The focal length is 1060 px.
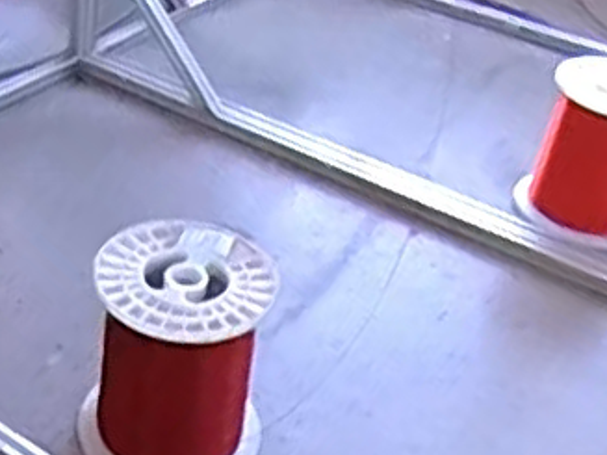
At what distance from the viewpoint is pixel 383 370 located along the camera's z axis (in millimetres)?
1383

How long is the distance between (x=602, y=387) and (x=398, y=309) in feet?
0.902

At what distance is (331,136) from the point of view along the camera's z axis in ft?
6.049

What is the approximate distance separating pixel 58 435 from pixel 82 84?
2.682ft

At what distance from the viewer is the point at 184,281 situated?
1113 millimetres

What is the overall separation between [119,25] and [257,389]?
89.9cm

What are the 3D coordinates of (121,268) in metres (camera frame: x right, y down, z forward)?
(-0.192, 0.044, 1.109)

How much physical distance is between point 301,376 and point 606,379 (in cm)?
40.9

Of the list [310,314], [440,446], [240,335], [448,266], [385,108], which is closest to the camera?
[240,335]

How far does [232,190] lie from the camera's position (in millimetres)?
1658

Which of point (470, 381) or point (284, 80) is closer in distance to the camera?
point (470, 381)

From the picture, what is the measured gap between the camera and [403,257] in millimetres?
1606

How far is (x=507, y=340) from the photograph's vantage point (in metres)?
1.491

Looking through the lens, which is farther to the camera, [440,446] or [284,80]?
[284,80]

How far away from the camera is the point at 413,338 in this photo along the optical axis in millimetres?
1445

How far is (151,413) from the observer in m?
1.125

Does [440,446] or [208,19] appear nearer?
[440,446]

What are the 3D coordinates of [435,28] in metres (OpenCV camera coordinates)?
(0.278, -0.424, 2.284)

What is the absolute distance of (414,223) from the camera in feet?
5.530

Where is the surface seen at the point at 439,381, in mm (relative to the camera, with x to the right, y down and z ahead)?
(169, 194, 1388)

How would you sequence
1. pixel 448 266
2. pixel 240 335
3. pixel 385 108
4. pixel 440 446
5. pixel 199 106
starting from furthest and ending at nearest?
pixel 385 108
pixel 199 106
pixel 448 266
pixel 440 446
pixel 240 335

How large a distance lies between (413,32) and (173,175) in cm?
80.8

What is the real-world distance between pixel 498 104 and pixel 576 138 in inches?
15.03
